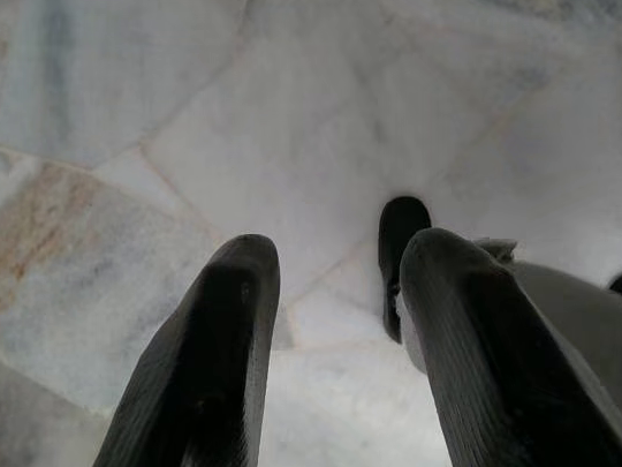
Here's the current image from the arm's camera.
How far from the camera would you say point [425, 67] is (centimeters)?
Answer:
Maybe 63.5 centimeters.
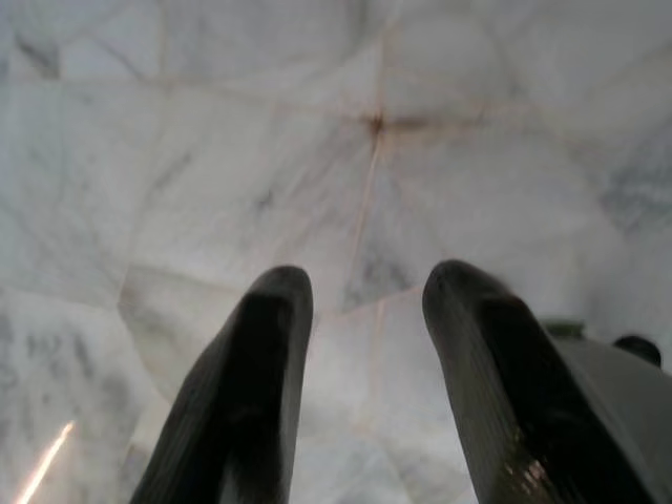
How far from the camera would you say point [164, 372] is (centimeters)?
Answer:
Maybe 73.4 centimeters.
